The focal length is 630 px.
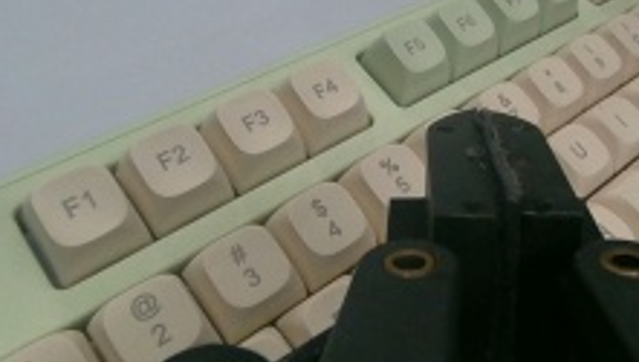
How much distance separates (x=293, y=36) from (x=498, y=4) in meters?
0.071

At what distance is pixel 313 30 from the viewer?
8.27 inches

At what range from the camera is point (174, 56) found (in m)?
0.197

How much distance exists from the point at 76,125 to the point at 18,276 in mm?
67

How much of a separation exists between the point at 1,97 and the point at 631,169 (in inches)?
6.67

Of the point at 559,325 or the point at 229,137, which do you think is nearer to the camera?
the point at 559,325

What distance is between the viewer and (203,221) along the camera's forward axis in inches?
5.13

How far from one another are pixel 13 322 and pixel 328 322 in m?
0.054

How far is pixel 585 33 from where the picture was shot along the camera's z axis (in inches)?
6.97

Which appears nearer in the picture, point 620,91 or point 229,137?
point 229,137

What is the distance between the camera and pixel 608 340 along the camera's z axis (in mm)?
61

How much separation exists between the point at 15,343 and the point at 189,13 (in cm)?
12.4

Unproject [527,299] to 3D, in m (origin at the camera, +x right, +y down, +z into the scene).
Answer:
(0.026, 0.015, 0.077)

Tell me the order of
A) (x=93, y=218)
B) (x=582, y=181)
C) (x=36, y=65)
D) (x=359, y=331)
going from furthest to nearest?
1. (x=36, y=65)
2. (x=582, y=181)
3. (x=93, y=218)
4. (x=359, y=331)

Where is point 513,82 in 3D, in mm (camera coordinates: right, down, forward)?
(50, -25, 156)

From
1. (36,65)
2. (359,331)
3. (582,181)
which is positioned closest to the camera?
(359,331)

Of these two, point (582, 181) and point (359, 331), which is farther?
point (582, 181)

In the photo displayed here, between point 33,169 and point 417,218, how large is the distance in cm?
8.4

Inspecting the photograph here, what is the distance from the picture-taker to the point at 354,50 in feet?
0.527

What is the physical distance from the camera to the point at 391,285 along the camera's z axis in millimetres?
68

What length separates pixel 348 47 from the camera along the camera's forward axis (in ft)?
0.529

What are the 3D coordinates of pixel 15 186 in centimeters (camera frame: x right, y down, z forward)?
(-5.8, 0.1, 13.1)

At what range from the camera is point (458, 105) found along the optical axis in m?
0.157
